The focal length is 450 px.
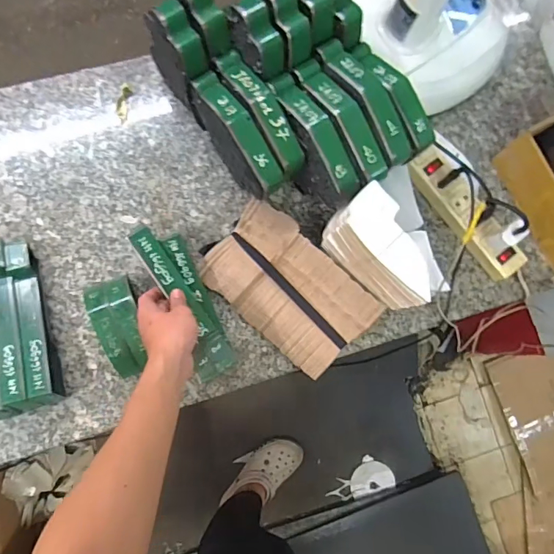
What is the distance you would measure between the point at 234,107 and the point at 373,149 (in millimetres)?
183

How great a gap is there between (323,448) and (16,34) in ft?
4.962

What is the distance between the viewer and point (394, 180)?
2.289ft

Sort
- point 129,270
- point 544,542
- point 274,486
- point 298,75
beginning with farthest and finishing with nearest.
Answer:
point 544,542, point 274,486, point 129,270, point 298,75

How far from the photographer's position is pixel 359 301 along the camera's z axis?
25.68 inches

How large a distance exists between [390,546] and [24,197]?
1.340 meters

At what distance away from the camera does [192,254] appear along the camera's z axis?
70.0 cm

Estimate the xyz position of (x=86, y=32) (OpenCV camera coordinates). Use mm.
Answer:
(-576, -737, 1415)

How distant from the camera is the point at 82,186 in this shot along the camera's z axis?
0.706m

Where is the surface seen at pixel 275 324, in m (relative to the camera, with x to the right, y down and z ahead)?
(-0.002, 0.072, 0.662)

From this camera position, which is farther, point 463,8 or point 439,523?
point 439,523

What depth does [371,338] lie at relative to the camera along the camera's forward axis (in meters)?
0.704

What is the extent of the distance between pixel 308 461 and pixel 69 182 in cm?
103.5

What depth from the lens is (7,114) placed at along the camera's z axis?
71.6 cm

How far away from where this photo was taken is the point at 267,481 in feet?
4.089

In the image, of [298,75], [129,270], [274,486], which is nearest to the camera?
[298,75]

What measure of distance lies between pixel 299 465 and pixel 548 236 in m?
0.942

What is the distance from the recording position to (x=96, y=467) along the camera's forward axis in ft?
1.282

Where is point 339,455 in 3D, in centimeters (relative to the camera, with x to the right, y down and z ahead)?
(19.1, 54.7, 133.8)

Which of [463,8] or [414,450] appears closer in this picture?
[463,8]

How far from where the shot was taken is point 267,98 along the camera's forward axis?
583 mm

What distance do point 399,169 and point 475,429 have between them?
1102 millimetres

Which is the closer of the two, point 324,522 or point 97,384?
point 97,384
